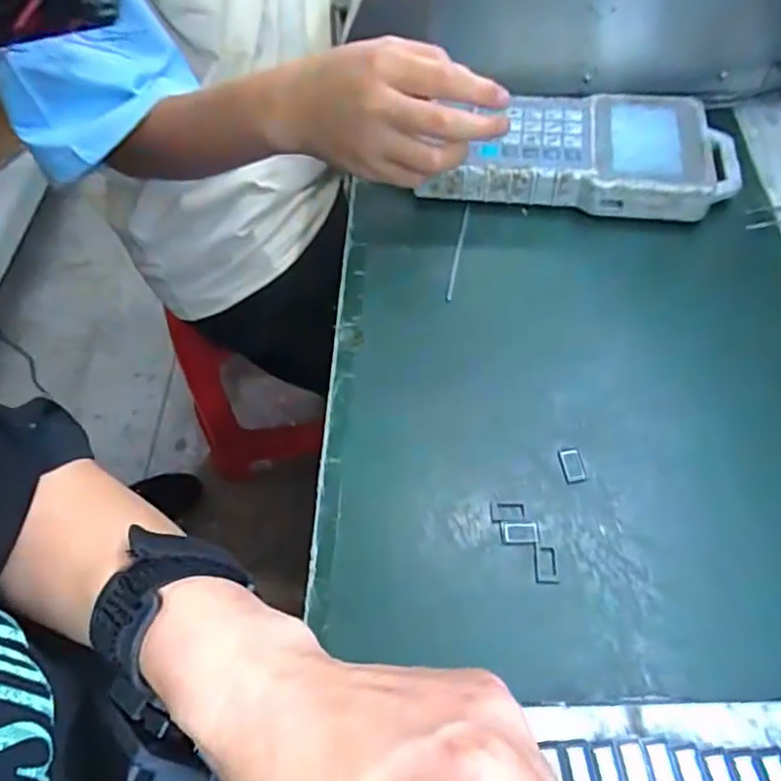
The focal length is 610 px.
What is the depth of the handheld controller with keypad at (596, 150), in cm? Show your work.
Edge pixels: (440, 174), (741, 188)
Actual span ≈ 22.5 cm
Apparent span = √((741 − 440)² + (188 − 174)²) = 301 px
Distance from the camera = focal length × actual span / apparent span = 610 × 22.5 / 301 = 45.6 cm
